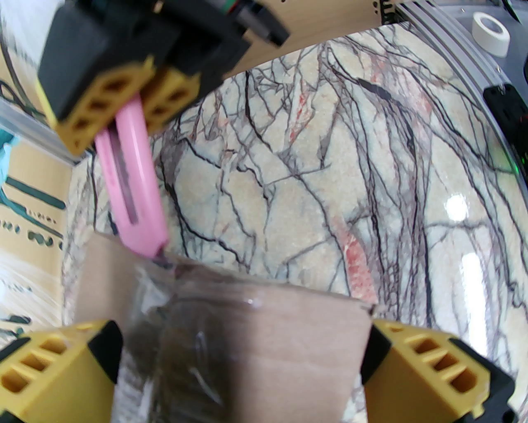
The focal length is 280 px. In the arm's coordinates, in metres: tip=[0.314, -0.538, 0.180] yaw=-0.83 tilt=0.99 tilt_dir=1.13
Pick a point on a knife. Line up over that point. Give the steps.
Knife: at (132, 185)
Spot straight below the gripper: (318, 316)
Gap right in the image ~ -0.024 m
Gap up in the image ~ 0.051 m
Image right, in the arm's axes = (cos(yaw), sin(yaw)) = (cos(-0.83), sin(-0.83)) = (0.675, -0.738)
Image up, in the arm's axes = (-sin(yaw), cos(yaw)) = (0.738, 0.675)
Move = gap right * image right + gap up * image up = -0.024 * (0.675, -0.738) + 0.051 * (0.738, 0.675) = (0.021, 0.052) m
New position = tip + move = (0.314, -0.538) + (0.021, 0.052) = (0.335, -0.486) m
Distance to move = sqrt(0.021**2 + 0.052**2) = 0.056 m
Already lined up (within 0.02 m)? 0.056 >= 0.02, so no
